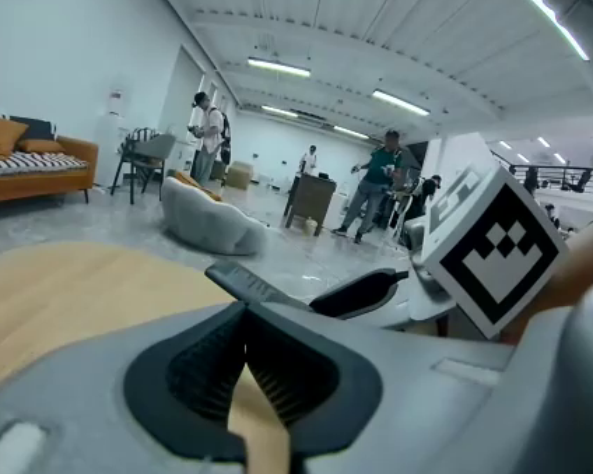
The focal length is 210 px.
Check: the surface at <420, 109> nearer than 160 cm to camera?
no
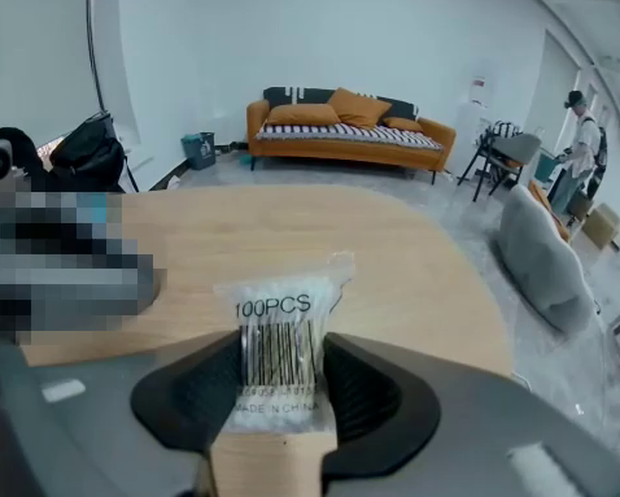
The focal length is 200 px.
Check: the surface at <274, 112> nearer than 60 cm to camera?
no
